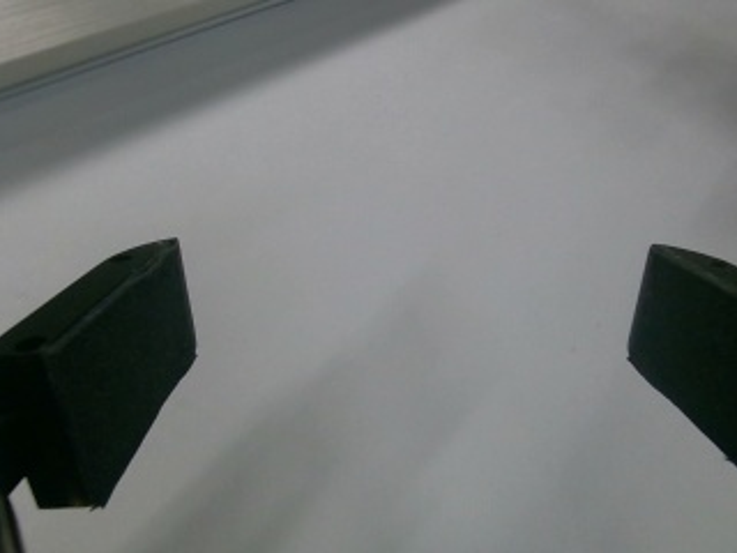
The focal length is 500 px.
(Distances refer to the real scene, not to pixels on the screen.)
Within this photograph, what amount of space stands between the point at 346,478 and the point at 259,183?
0.376 ft

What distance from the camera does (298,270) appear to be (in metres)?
0.18

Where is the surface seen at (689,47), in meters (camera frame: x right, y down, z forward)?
(0.213, -0.152, 0.324)

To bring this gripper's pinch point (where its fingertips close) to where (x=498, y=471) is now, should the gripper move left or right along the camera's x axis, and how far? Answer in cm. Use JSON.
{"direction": "right", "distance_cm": 2.7}

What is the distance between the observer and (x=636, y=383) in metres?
0.17

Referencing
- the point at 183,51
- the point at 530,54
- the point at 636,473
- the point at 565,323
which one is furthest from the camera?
the point at 530,54

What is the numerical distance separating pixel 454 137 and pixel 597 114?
0.296 ft

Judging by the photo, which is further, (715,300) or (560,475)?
(560,475)

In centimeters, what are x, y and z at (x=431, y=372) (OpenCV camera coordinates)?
(2.1, 3.1, 16.3)

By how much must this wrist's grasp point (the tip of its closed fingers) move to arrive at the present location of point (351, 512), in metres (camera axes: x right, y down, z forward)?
(-0.017, 0.062, 0.025)

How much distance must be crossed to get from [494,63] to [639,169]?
0.10m

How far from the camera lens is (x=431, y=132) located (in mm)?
230

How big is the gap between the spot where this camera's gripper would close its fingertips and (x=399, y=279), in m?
0.07

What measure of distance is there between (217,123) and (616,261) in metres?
0.18

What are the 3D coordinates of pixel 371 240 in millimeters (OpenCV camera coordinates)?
(1, -14, 190)

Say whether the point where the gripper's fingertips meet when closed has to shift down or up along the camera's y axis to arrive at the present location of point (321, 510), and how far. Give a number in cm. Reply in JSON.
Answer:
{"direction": "down", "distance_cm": 6.1}

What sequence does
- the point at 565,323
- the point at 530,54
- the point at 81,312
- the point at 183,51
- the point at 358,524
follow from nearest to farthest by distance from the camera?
the point at 81,312
the point at 358,524
the point at 565,323
the point at 183,51
the point at 530,54

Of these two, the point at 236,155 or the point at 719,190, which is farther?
the point at 719,190

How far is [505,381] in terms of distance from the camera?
0.17m

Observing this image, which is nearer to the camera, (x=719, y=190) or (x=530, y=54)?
(x=719, y=190)

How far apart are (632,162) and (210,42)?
0.700ft

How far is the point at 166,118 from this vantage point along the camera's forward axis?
0.680 feet

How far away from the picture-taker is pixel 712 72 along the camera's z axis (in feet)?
1.02

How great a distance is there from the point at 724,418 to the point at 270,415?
0.11m

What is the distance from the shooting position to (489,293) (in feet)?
0.61

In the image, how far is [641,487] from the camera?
15.4cm

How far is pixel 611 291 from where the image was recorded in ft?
0.64
